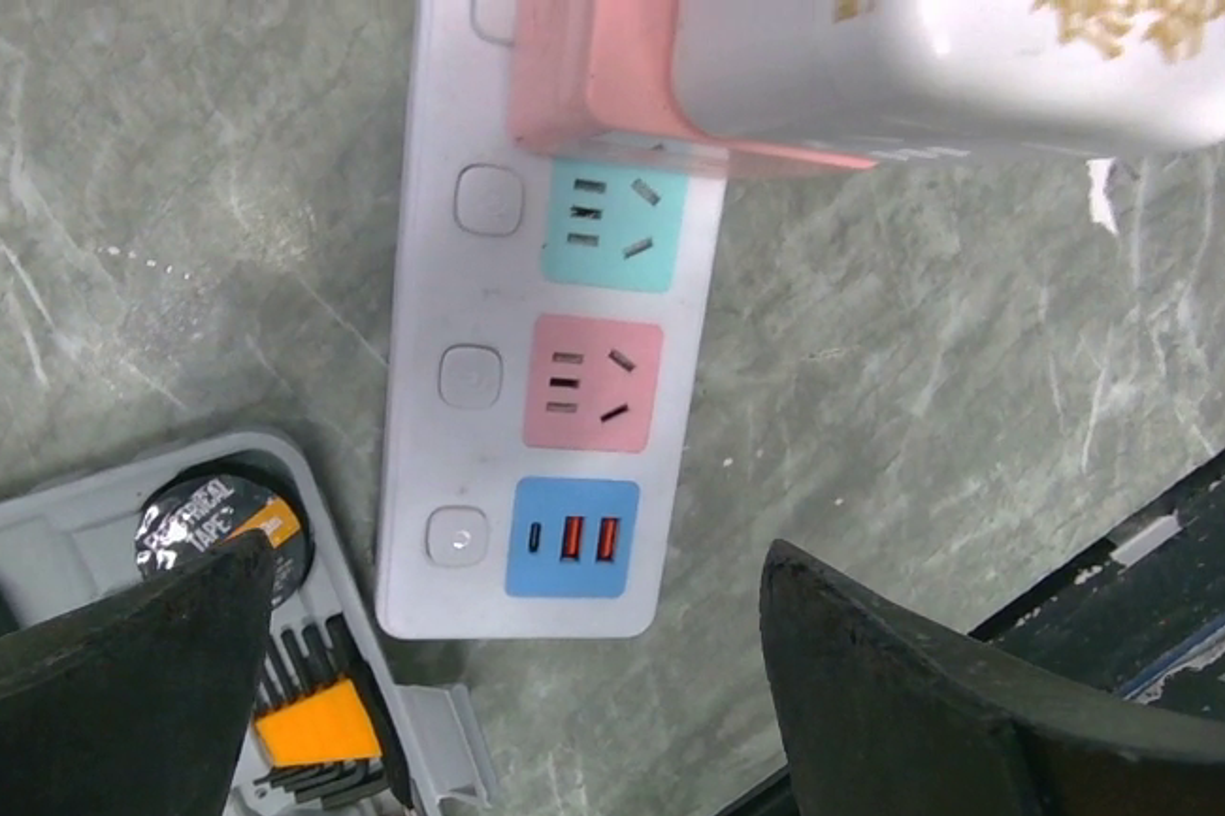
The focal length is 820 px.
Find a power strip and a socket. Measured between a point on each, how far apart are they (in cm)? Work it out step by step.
Power strip: pixel (555, 249), depth ~ 19.6 cm
Socket: pixel (615, 208), depth ~ 19.6 cm
Offset across the image ~ 1.8 cm
Depth offset = 19.6 - 19.6 = 0.0 cm
Distance = sqrt(offset across the image**2 + depth offset**2) = sqrt(1.8**2 + 0.0**2) = 1.8 cm
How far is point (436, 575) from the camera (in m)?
0.21
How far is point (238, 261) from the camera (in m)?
0.21
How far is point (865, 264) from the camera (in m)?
0.25
